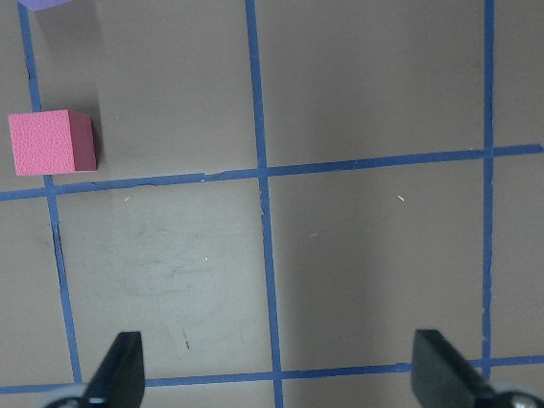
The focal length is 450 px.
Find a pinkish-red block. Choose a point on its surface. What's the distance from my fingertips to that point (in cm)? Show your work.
Where the fingertips would meet: pixel (277, 337), depth ≈ 15.9 cm
Pinkish-red block: pixel (52, 141), depth ≈ 43.9 cm
Forward = object depth - fingertip depth = 43.9 - 15.9 = 28.0 cm
Right of the fingertips ≈ -20.0 cm
Down from the fingertips ≈ -12.4 cm
Total distance = √(forward² + right² + down²) = √(28.0² + (-20.0)² + (-12.4)²) = 36.6 cm
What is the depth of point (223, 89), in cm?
47.7
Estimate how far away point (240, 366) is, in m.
0.529
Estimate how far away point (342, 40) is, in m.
0.462
